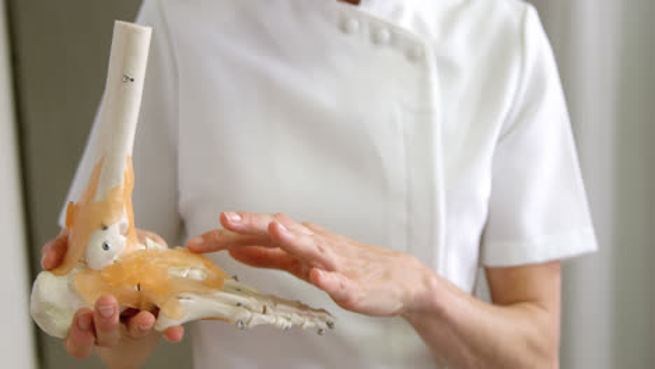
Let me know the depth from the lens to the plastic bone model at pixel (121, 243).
0.805 meters
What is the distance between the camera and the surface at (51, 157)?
1.208 meters
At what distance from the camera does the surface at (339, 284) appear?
0.792 meters
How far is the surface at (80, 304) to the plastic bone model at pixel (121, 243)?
0.057 meters
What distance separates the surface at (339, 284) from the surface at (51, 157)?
0.545 meters
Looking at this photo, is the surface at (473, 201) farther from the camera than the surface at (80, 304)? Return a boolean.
true
